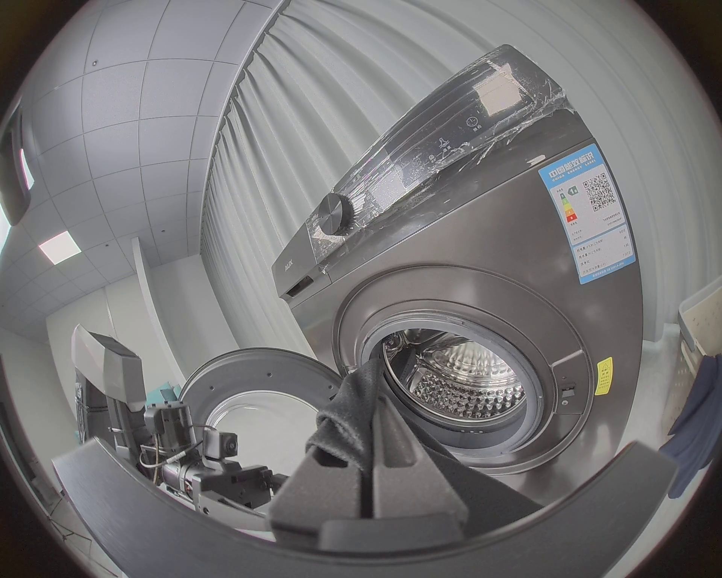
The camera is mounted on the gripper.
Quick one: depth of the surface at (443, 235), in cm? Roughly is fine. 19
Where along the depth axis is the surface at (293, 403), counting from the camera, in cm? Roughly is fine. 35
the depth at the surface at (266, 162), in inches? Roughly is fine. 44
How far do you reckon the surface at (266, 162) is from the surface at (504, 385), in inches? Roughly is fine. 65
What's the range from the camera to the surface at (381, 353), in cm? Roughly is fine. 41
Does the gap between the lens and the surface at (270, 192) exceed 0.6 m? Yes
